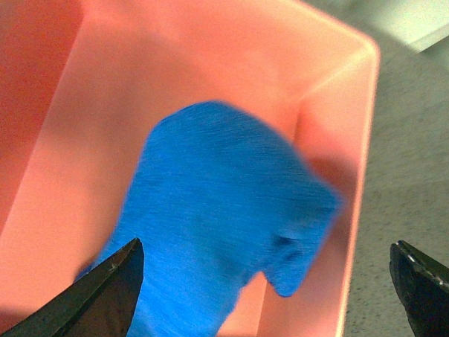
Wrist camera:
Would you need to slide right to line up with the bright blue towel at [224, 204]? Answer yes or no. No
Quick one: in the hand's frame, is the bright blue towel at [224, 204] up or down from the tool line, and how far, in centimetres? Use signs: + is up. -3.8
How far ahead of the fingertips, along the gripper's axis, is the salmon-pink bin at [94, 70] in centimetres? 20.0
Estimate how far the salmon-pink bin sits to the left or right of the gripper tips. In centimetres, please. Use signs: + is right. -13.6
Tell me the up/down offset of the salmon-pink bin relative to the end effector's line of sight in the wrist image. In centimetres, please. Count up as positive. +2.5
